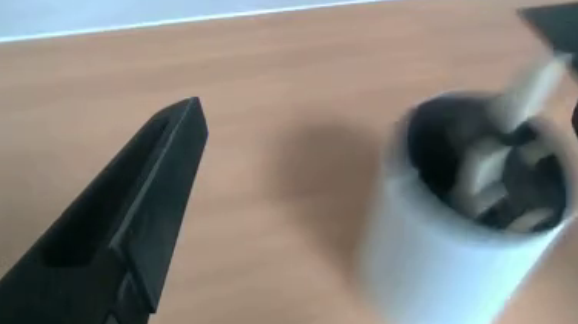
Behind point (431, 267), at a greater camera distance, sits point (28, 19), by 13.2 in.
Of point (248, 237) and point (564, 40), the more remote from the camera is point (564, 40).
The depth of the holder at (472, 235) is 12.5 in.
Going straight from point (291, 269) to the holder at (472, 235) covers 8.9 in.
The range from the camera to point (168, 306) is 18.6 in.
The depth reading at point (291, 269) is 19.7 in.
